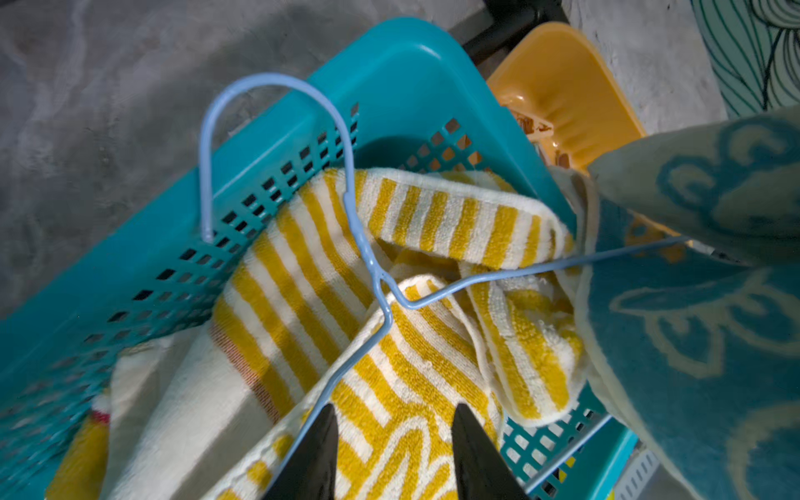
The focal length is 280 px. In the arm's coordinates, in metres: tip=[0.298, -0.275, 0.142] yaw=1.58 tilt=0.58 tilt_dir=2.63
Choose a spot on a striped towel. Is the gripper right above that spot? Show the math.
Striped towel: at (303, 282)
Where the gripper would land: (367, 367)
Offset right in the picture: about -0.031 m
Offset up in the picture: about 0.038 m
Picture right, in the arm's axes = (cos(yaw), sin(yaw)) = (cos(1.58), sin(1.58)) = (-0.009, 1.000)
Picture up, in the arm's axes = (-sin(yaw), cos(yaw)) = (-1.000, -0.009)
Move = offset right * picture right + offset up * picture up = -0.031 * (-0.009, 1.000) + 0.038 * (-1.000, -0.009) = (-0.038, -0.031) m
Goal = tip + move = (0.298, -0.275) + (-0.038, -0.031) = (0.260, -0.306) m
Distance to move = sqrt((-0.038)^2 + (-0.031)^2) = 0.049 m
Lined up (within 0.02 m)? 0.049 >= 0.02, so no
